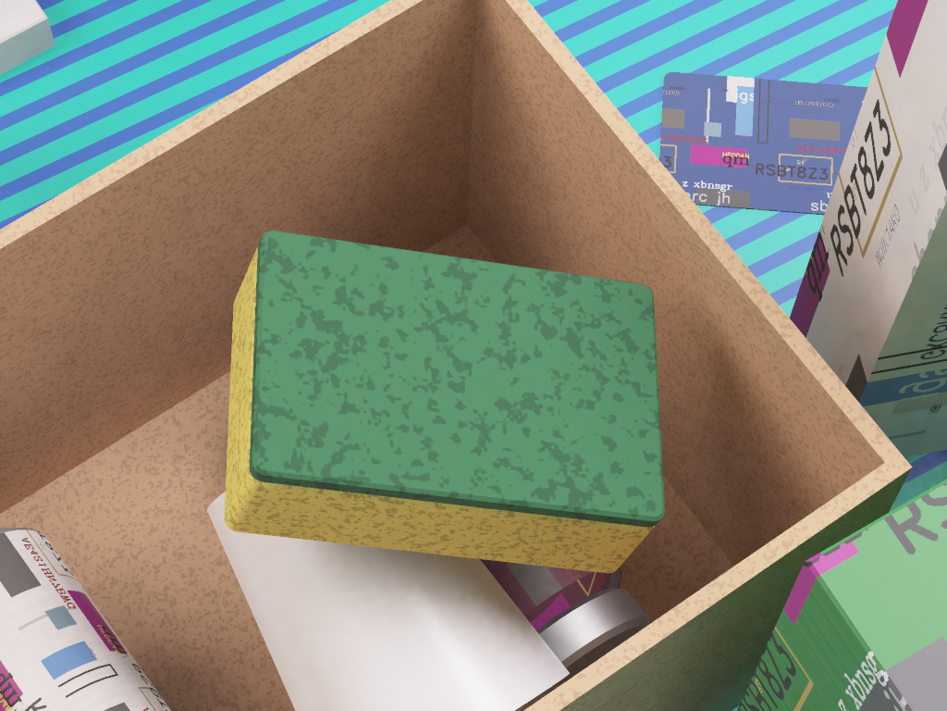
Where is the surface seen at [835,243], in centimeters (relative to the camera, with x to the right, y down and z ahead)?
(11.5, -3.5, 77.0)

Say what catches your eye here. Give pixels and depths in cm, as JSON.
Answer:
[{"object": "sponge", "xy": [442, 405], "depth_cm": 64.9}]

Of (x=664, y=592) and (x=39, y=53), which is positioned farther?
(x=39, y=53)

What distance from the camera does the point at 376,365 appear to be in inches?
25.55

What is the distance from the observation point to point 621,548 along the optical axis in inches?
26.30

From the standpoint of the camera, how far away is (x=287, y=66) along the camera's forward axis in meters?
0.696

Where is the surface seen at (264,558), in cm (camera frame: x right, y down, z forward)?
(-6.0, 5.8, 69.5)

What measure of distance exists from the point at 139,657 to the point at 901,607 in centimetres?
36.8

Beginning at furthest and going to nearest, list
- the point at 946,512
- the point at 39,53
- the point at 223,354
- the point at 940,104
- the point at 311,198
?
the point at 39,53, the point at 223,354, the point at 311,198, the point at 940,104, the point at 946,512

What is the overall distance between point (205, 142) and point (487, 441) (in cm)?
12.5

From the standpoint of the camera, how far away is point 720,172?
87.7 cm

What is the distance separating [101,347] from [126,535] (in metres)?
0.082

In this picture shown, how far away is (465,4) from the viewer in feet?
2.379

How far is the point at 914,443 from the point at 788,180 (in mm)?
114

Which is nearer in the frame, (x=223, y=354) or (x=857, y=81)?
(x=223, y=354)

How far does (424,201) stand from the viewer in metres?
0.825

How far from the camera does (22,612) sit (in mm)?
725

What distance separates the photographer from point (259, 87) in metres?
0.693
